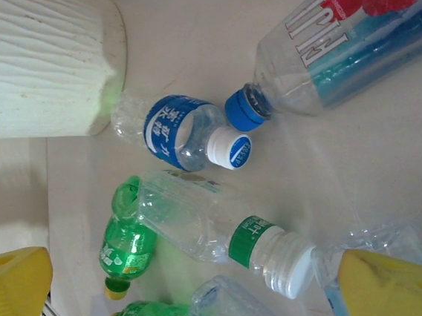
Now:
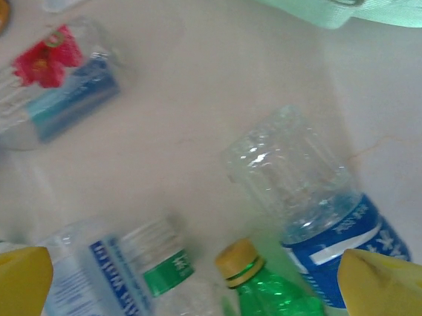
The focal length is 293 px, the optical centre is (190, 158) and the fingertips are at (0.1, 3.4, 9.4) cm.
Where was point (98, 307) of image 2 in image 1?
out of view
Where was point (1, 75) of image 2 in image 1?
[304, 13]
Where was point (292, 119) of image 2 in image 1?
out of view
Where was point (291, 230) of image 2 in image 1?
out of view
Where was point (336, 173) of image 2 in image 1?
out of view
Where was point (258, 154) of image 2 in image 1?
out of view
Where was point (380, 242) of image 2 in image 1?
out of view
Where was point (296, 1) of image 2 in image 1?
out of view
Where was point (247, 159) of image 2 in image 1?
out of view
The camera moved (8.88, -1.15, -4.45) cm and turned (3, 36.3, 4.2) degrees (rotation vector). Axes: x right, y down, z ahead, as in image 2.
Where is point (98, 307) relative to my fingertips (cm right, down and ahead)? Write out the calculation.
Same point in image 1: out of view, so can't triangulate
Estimated depth ≈ 19.6 cm
Right of the camera ≈ -6.3 cm
Down from the camera ≈ 10.1 cm
Offset = (right, down, depth) - fingertips = (-6.3, 10.1, 19.6) - (0.1, 3.4, 9.4) = (-6.4, 6.7, 10.2) cm
Is that point where the fingertips would close? no
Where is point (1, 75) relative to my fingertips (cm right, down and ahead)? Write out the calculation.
Same point in image 1: (304, 13)
Lens distortion: small
With the camera's turn undone = (304, 13) rotated by (-3, -36.3, -4.2) degrees = (101, 34)
Shift in x = 101 - 1 = 100 px
Pixels from centre = 101 - 190 = -89 px
Depth = (focal length * move right - pixels from centre * move ahead) / shift = (293 * 8.88 - (-89) * (-4.45)) / 100 = (2601.84 - 396.05) / 100 = 2205.79 / 100 = 22.1 cm
Right of the camera ≈ -14.5 cm
Down from the camera ≈ -6.3 cm
Offset = (right, down, depth) - fingertips = (-14.5, -6.3, 22.1) - (0.1, 3.4, 9.4) = (-14.6, -9.7, 12.7) cm
Is that point where the fingertips would close? no
